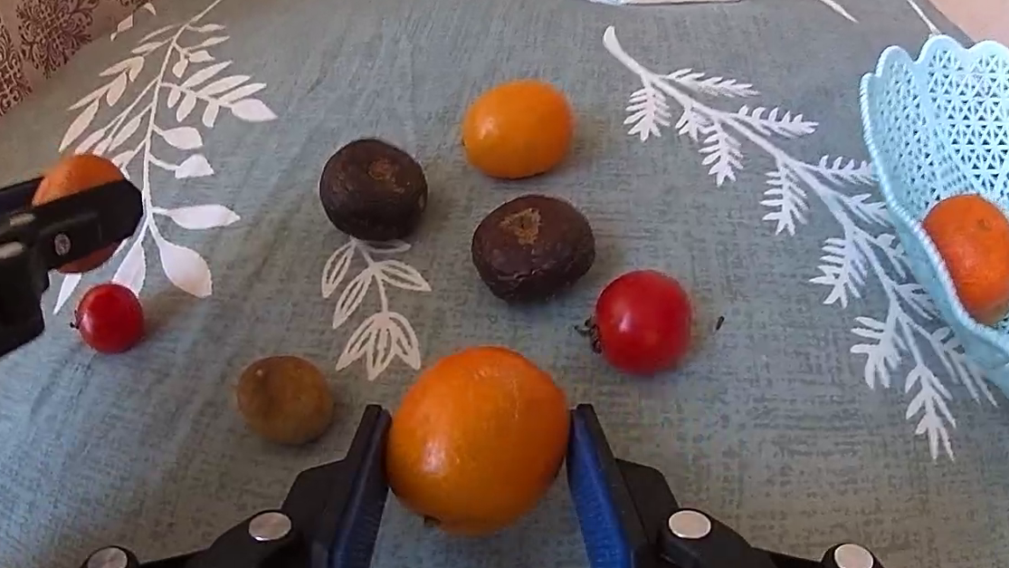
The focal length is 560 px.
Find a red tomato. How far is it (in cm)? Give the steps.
Location: (643, 312)
Edges: (641, 270), (641, 374)
Span in the image = 374 − 270 = 104 px
Physical span ≈ 2.9 cm
Distance = focal length × physical span ÷ span in the image = 560 × 2.9 ÷ 104 = 15.6 cm
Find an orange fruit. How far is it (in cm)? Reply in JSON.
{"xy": [478, 430], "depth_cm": 10.5}
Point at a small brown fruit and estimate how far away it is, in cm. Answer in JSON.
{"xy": [281, 393], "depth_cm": 14.4}
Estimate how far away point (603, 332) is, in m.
0.151
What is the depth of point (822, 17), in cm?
29.8
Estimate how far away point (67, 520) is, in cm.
13.6
